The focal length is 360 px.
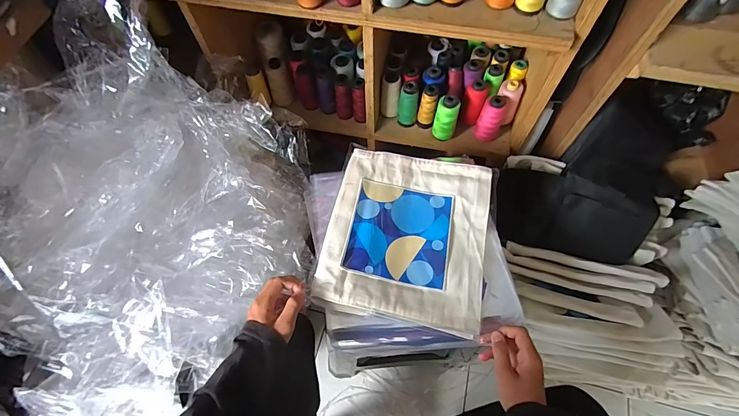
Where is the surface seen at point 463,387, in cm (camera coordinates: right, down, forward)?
(24.2, 46.5, 94.1)

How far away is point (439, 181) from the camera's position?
24.25 inches

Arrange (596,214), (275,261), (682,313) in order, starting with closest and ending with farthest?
(275,261)
(596,214)
(682,313)

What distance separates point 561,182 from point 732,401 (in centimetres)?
67.7

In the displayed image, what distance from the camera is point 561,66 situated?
639 millimetres

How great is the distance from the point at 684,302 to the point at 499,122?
1.855ft

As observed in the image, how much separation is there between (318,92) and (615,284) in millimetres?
741

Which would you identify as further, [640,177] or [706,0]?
[640,177]

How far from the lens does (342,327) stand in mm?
538

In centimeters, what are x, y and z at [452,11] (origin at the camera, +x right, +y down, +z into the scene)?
(13.6, -32.4, 60.0)

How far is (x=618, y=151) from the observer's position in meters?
0.747

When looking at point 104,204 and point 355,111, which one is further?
point 355,111

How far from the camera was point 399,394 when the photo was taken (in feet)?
3.068

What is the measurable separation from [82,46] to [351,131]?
0.525 meters

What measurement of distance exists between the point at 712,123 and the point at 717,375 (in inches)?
21.27

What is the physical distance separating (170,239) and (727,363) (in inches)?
41.76

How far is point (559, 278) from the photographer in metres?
0.740

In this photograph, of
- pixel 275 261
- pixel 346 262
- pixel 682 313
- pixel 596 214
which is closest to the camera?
pixel 346 262

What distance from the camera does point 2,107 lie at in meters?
0.470

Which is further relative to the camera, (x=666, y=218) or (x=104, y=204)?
(x=666, y=218)

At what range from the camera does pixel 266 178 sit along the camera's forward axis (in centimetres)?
67.2

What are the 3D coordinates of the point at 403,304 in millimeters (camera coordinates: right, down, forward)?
(48, 136, 515)

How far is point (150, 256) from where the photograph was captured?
0.593 meters
